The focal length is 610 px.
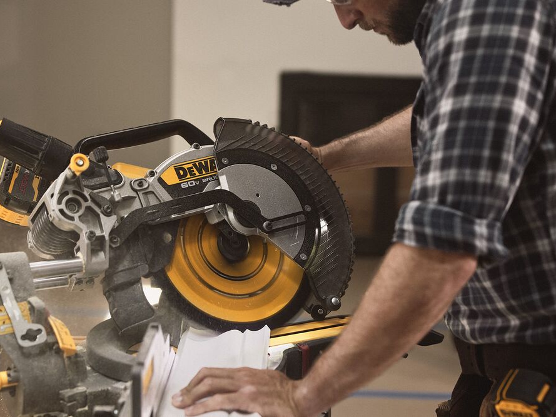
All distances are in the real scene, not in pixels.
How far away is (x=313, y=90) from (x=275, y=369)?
2.85 metres

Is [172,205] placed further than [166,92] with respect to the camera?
No

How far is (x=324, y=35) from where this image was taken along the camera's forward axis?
3.74 meters

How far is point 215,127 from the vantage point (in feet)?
5.45

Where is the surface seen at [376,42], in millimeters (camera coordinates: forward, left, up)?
(3886, -628, 1053)

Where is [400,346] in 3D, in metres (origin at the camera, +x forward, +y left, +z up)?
(0.96, -0.19, -0.22)

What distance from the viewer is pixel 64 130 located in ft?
12.4

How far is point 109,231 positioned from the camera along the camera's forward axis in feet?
4.86

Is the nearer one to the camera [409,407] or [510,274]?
[510,274]

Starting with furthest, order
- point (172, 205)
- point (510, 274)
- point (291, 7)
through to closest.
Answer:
1. point (291, 7)
2. point (172, 205)
3. point (510, 274)

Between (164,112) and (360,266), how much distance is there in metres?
1.62

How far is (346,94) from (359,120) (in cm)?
28

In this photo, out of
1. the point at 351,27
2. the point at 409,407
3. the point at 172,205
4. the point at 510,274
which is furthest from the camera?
the point at 409,407

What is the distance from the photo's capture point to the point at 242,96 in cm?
368

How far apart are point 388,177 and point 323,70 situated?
3.33 feet

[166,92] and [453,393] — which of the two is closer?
[453,393]

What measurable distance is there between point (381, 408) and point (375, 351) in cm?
198

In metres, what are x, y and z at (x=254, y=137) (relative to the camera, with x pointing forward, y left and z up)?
(1.64, 0.06, 0.19)

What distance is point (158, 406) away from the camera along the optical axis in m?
1.16

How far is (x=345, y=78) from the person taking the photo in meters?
4.03

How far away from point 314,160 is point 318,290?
13.9 inches

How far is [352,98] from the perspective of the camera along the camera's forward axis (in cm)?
424

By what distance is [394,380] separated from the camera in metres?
3.08
